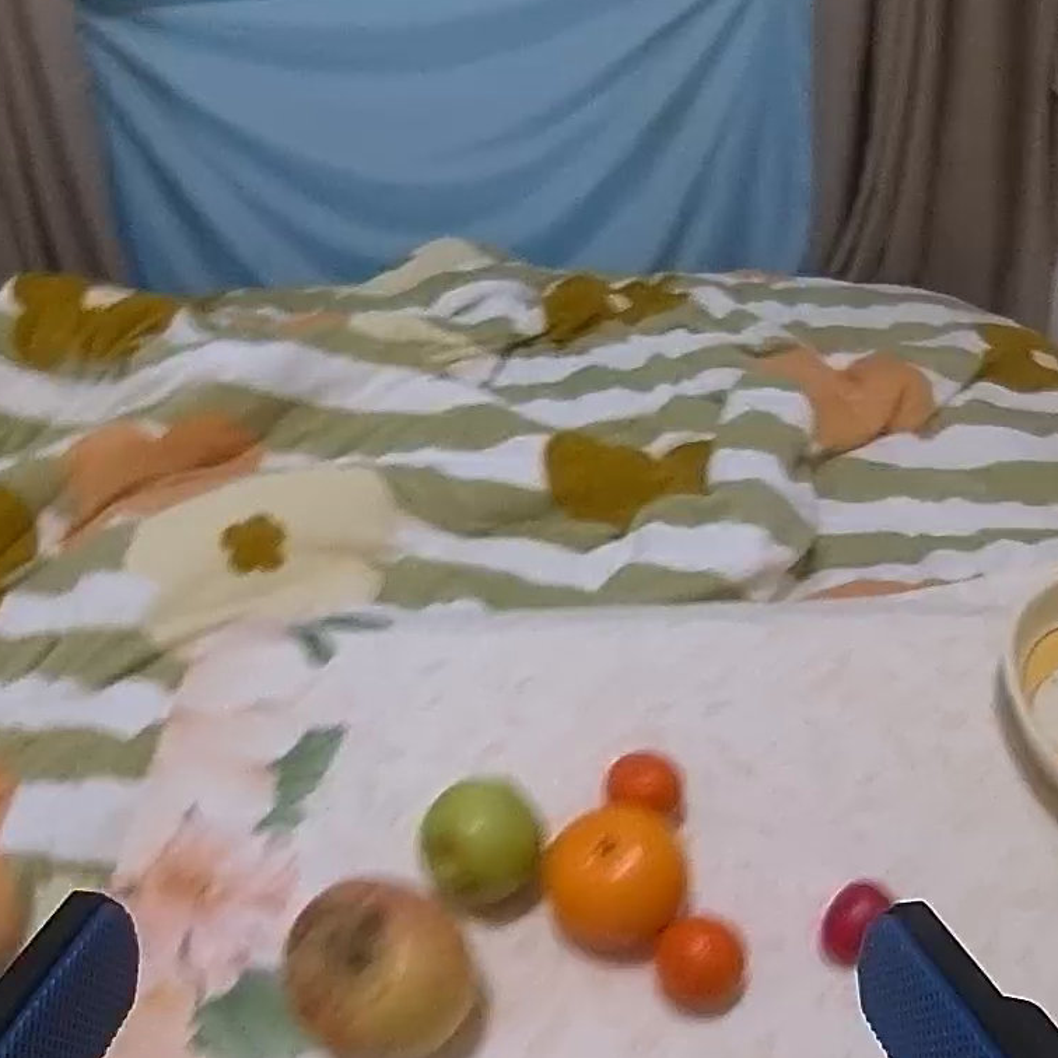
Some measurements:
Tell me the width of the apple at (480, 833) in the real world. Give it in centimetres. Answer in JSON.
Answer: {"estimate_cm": 5.0}
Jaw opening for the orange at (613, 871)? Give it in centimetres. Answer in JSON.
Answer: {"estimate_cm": 5.5}
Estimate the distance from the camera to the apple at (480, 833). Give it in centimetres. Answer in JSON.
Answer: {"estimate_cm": 34.1}
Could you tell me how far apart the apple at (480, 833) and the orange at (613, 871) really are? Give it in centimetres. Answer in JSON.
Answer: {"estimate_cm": 5.6}
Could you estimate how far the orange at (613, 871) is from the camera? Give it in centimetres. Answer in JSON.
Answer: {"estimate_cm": 32.2}
